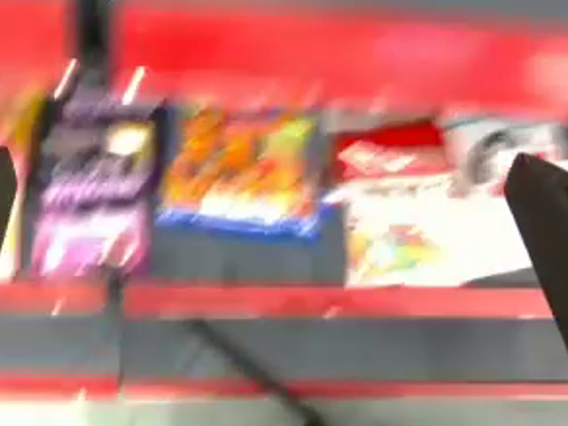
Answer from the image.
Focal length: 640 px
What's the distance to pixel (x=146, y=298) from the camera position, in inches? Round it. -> Depth: 23 inches.
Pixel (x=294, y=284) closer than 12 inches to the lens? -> no
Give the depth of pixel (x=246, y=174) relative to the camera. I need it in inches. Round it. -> Its depth is about 24 inches.
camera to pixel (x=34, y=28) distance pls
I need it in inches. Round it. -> About 9 inches from the camera.
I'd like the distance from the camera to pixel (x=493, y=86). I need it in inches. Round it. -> It's about 11 inches away.
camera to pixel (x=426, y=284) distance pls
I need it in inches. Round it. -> 26 inches.
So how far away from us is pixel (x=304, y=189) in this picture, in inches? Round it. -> The camera is 25 inches from pixel (x=304, y=189).
